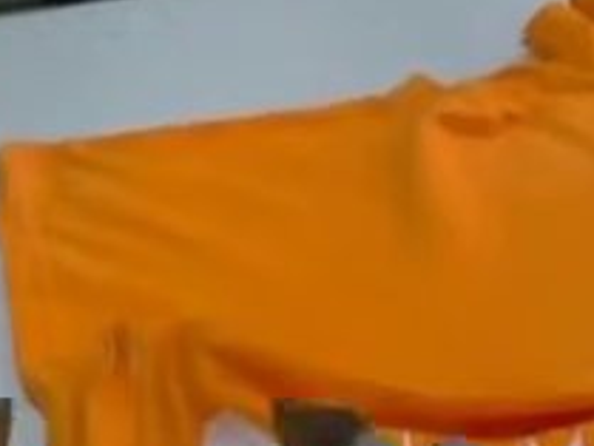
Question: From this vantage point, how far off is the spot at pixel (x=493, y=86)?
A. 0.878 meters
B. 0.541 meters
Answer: B. 0.541 meters

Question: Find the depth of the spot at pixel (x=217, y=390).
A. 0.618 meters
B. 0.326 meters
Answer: B. 0.326 meters

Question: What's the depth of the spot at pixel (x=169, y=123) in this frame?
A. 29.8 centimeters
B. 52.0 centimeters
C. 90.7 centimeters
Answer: B. 52.0 centimeters

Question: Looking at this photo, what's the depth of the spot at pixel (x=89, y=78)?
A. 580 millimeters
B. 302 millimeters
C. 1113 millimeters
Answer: A. 580 millimeters

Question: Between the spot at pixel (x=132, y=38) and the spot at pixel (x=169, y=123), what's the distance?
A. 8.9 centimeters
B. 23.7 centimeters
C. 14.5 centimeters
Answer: C. 14.5 centimeters

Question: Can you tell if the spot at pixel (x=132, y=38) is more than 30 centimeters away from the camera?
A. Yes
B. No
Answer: A. Yes

